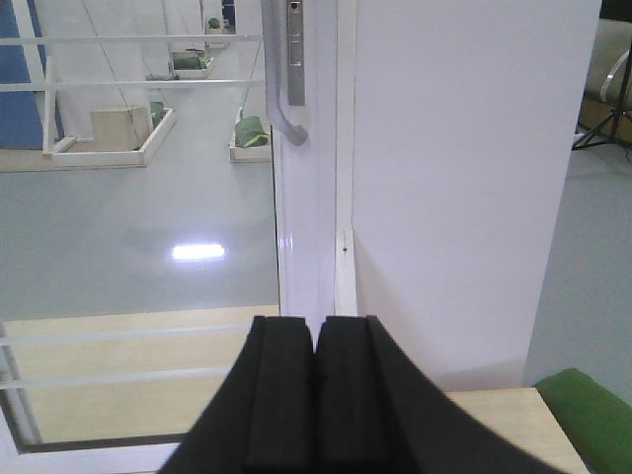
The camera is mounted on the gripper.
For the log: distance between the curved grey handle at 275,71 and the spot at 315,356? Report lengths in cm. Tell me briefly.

Estimated: 68.5 centimeters.

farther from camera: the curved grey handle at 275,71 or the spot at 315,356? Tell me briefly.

Farther: the curved grey handle at 275,71

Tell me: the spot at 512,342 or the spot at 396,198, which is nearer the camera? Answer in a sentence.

The spot at 396,198 is in front.

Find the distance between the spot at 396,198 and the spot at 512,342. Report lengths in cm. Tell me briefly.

Estimated: 43.6 centimeters.

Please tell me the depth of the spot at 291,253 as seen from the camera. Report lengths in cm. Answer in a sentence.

Its depth is about 90.8 centimeters.

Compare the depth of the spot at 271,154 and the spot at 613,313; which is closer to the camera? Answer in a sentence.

That's the spot at 271,154.

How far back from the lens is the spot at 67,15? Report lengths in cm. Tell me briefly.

Depth: 71.6 centimeters.

